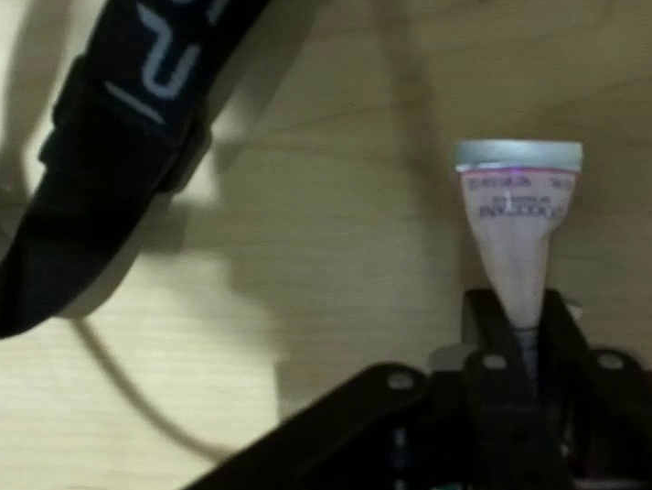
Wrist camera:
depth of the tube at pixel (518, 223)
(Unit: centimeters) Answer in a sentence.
The z-distance from the camera to the tube at pixel (518, 223) is 15.0 cm.
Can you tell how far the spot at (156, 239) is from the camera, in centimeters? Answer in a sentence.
The camera's distance to the spot at (156, 239) comes out to 18.7 cm.
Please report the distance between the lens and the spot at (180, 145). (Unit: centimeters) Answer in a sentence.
The z-distance from the camera to the spot at (180, 145) is 16.1 cm.
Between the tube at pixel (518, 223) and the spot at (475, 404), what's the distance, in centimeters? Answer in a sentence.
Going straight from the tube at pixel (518, 223) to the spot at (475, 404) covers 5.7 cm.
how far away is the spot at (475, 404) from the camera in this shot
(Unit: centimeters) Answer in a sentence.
The camera depth at the spot at (475, 404) is 10.7 cm.
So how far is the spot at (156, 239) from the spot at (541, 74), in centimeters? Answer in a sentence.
distance from the spot at (156, 239) to the spot at (541, 74) is roughly 10.8 cm
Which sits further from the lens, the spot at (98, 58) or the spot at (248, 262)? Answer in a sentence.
Between the spot at (248, 262) and the spot at (98, 58), the object deeper in the scene is the spot at (248, 262).
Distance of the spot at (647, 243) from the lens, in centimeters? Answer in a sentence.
Relative to the camera, the spot at (647, 243) sits at a depth of 16.9 cm.
